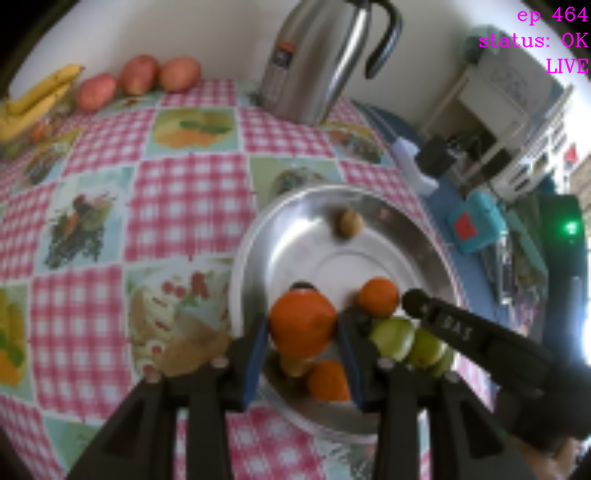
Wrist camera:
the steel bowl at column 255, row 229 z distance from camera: 16.2 centimetres.
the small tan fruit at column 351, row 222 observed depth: 21.7 centimetres.
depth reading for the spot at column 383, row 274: 22.9 centimetres.
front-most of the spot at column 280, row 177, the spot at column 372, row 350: The spot at column 372, row 350.
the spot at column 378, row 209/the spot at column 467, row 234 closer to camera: The spot at column 378, row 209.
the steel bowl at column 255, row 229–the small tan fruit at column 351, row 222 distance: 10.0 centimetres.
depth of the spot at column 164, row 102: 23.8 centimetres.
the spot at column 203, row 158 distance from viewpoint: 21.6 centimetres.
